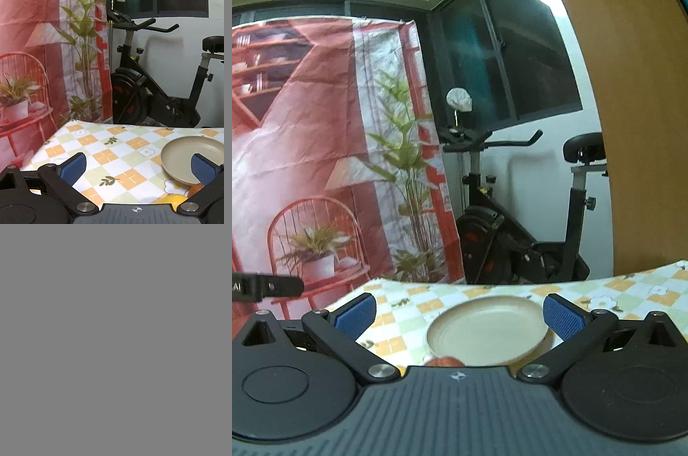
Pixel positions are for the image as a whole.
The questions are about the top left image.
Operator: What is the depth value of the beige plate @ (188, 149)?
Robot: Approx. 41.6 centimeters
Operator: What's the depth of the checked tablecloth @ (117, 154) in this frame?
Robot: Approx. 44.7 centimeters
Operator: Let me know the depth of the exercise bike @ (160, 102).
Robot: Approx. 115.3 centimeters
